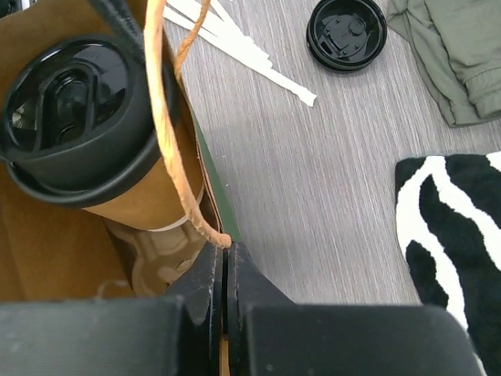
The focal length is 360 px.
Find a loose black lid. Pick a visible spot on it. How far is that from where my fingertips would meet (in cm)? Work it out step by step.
Where the fingertips would meet: at (227, 251), depth ~ 14.9 cm
Loose black lid: at (347, 30), depth ~ 42.1 cm
Ahead = object depth - fingertip depth = 42.1 - 14.9 = 27.2 cm
Right of the fingertips ~ 13.7 cm
Down from the fingertips ~ -22.8 cm
Distance = sqrt(ahead**2 + right**2 + down**2) = sqrt(27.2**2 + 13.7**2 + (-22.8)**2) = 38.0 cm
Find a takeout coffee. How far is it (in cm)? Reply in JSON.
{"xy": [78, 117], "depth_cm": 15.4}
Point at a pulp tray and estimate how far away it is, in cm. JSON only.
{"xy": [155, 258], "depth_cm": 38.7}
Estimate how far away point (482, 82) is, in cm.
38.7
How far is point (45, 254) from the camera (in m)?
0.226
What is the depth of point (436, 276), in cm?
36.9
